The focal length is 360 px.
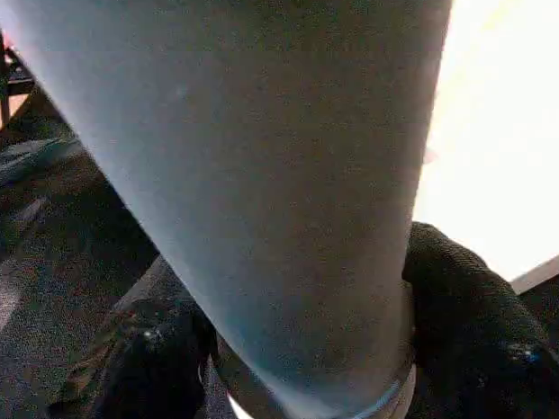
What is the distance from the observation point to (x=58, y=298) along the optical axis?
0.148 m

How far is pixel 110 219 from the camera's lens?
173 millimetres

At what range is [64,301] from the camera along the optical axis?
14.7 centimetres

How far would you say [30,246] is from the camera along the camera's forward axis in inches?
6.41

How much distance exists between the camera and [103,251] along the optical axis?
6.38 inches

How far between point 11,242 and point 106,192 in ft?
0.153

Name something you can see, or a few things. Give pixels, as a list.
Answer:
- upright leg [265,174]

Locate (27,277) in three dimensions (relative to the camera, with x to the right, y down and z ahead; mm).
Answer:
(-109, 30, 153)

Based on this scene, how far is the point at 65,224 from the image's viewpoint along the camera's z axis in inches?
6.72

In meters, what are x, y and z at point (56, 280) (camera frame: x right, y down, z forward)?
(-0.096, 0.031, 0.153)

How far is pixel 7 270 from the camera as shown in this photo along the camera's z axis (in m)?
0.155

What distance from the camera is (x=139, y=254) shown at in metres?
0.161
